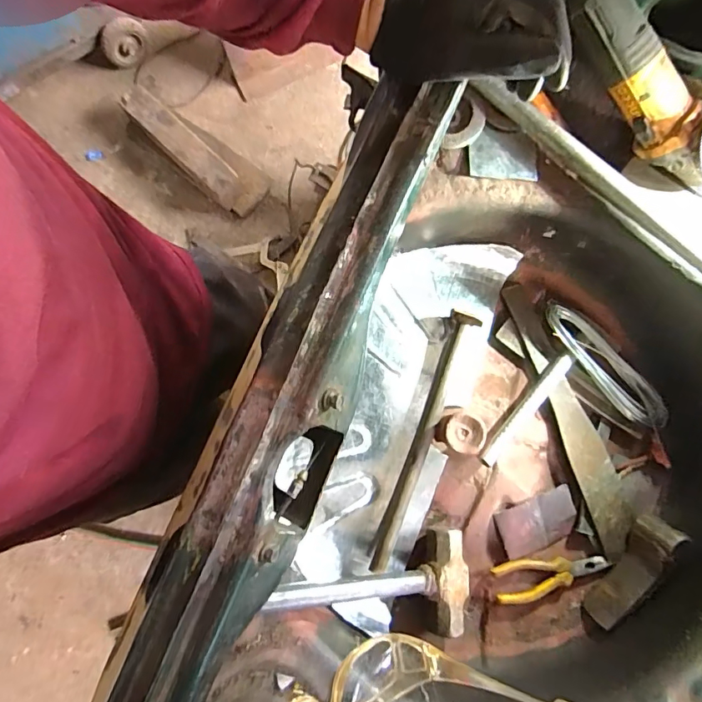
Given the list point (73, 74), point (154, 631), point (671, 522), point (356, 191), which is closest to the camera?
point (154, 631)

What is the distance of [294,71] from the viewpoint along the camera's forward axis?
1.558 meters

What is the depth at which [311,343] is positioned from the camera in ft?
1.035

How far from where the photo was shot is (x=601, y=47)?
0.524 m

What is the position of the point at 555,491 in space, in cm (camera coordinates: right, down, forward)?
(28.9, 19.8, 65.6)

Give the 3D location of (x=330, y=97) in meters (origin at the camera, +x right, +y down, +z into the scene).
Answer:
(-0.067, -0.819, 1.531)

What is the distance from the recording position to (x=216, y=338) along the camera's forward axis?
57.5 centimetres

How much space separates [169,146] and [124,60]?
45.3cm

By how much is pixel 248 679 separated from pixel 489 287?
591mm

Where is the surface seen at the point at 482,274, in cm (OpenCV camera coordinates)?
(19.8, -11.5, 70.4)

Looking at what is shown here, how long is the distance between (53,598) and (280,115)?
158.2 cm

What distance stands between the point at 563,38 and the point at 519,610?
663 millimetres

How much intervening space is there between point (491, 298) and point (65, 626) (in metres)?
1.419

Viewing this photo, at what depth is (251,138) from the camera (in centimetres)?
156.9

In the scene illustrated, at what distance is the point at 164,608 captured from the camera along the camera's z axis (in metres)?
0.296

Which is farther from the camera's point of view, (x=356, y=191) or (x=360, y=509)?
(x=360, y=509)

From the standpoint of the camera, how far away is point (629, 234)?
23.62 inches

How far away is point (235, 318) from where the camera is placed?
0.619 m

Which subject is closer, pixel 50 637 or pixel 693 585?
pixel 693 585

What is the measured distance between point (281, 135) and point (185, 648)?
1.566 metres

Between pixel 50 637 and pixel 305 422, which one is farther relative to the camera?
pixel 50 637

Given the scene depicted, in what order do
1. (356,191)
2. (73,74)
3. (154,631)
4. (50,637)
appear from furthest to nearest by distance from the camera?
1. (73,74)
2. (50,637)
3. (356,191)
4. (154,631)

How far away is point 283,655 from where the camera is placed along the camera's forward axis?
1.642 feet
